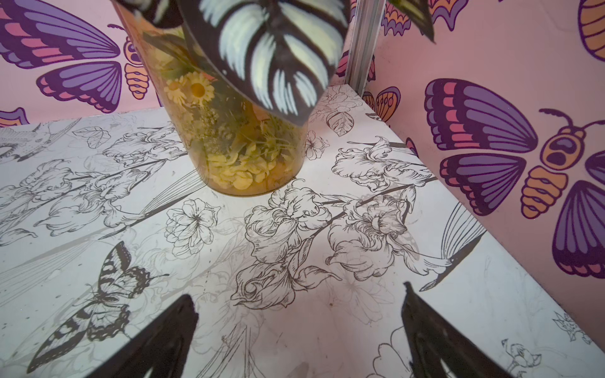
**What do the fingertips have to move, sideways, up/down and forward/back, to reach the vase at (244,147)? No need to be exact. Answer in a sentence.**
The move that takes the tool tip to the vase at (244,147), in its own frame, is 0.05 m left, 0.03 m up and 0.14 m forward.

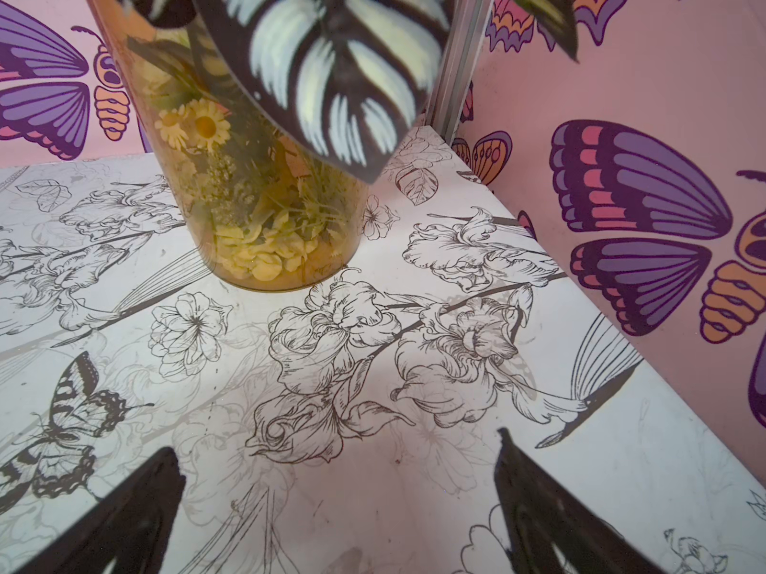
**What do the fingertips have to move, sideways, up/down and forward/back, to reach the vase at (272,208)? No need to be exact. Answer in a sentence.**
The move that takes the tool tip to the vase at (272,208), in its own frame, is 0.04 m left, 0.04 m up and 0.14 m forward.

